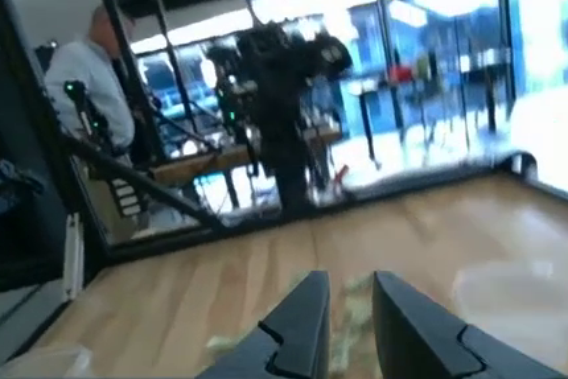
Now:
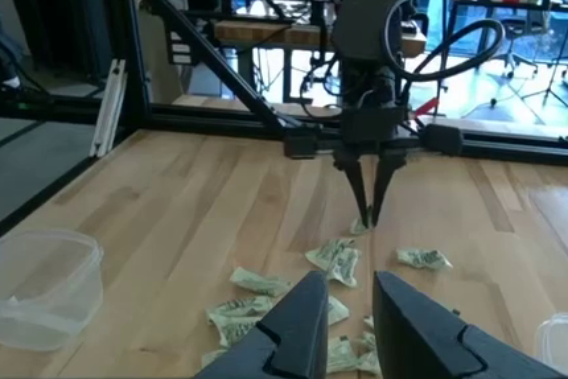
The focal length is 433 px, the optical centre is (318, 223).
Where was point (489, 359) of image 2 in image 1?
on the gripper
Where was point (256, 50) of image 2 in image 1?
[198, 181]
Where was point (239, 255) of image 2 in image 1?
[213, 328]
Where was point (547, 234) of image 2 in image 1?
[466, 232]
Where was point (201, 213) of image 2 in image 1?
[173, 310]
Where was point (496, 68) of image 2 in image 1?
[417, 134]
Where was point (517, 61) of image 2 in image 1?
[433, 122]
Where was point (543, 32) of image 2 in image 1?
[443, 96]
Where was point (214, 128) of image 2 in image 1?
[171, 246]
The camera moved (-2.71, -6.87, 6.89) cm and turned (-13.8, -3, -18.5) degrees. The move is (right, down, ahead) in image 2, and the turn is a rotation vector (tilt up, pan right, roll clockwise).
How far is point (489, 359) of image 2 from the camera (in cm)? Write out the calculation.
Match in image 1: it moves with the camera, so can't triangulate
Depth by eye ~ 6.3 cm
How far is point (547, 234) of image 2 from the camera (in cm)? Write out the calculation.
Match in image 1: (466, 232)
Lens distortion: small
With the camera's turn undone = (466, 232) rotated by (13.8, 3, 18.5) degrees = (499, 180)
Disparity in y = 180 - 234 = -54 px
Pixels from centre = 180 - 223 = -43 px
Depth = (focal length * move down - pixels from centre * move ahead) / disparity = (433 * (-6.87) - (-43) * 6.89) / (-54) = (-2974.71 - (-296.27)) / (-54) = -2678.44 / (-54) = 49.6 cm
